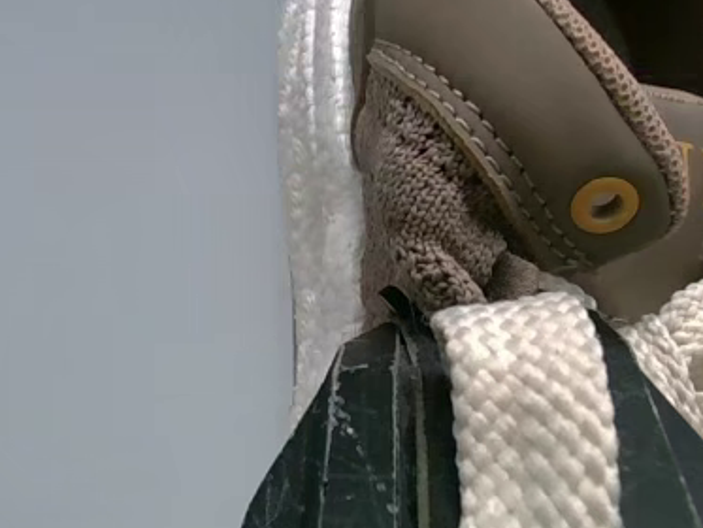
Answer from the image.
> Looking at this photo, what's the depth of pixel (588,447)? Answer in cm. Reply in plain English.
In this image, the depth of pixel (588,447) is roughly 6.0 cm.
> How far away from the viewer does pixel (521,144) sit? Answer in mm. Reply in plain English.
In this image, the depth of pixel (521,144) is roughly 82 mm.
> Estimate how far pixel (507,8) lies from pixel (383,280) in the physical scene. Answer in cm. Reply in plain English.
Taking depth into account, pixel (383,280) and pixel (507,8) are 3.4 cm apart.
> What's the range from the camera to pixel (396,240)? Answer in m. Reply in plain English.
The z-distance from the camera to pixel (396,240) is 0.084 m.
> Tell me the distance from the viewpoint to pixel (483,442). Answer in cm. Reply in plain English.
Along the camera's viewing axis, pixel (483,442) is 6.3 cm out.
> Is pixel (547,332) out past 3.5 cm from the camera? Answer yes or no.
Yes.
